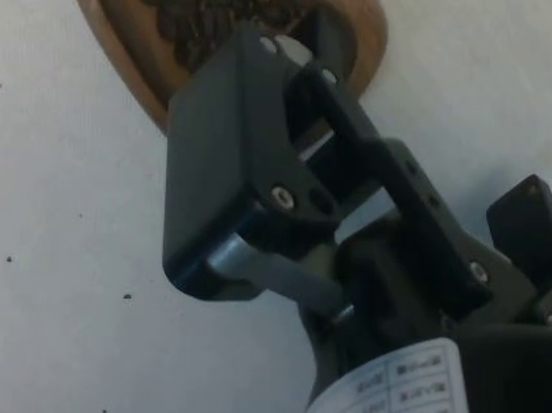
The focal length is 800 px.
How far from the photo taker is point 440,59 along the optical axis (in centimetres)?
26.0

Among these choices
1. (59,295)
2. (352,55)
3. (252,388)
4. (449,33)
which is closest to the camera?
(352,55)

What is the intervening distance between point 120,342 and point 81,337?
0.015m

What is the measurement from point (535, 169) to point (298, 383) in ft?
0.434

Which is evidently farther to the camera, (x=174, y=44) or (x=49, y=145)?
(x=49, y=145)

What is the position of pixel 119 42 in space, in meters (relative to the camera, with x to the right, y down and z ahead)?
(-0.043, -0.046, 0.227)

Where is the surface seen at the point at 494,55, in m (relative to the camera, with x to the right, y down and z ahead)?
(0.071, -0.049, 0.260)

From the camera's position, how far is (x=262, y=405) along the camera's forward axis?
34.1 cm

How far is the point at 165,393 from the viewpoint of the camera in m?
0.336

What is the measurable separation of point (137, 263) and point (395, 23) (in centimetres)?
12.8

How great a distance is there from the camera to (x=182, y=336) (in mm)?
319

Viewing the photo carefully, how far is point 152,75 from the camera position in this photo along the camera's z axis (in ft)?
0.803

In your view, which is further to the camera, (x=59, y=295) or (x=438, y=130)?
(x=59, y=295)

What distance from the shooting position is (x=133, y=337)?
1.046 ft

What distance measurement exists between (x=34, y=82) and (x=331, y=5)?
0.329ft

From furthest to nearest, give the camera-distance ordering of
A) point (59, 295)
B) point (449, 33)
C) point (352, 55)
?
point (59, 295) → point (449, 33) → point (352, 55)

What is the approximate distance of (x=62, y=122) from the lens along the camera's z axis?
269 mm

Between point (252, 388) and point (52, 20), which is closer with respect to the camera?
point (52, 20)

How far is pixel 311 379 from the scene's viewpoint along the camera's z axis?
0.334 metres

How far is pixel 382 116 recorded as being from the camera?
270 mm

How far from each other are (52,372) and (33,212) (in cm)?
7.6

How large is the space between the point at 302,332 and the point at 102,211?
93mm

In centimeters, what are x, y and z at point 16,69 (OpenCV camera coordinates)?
(-8.1, -4.3, 25.8)
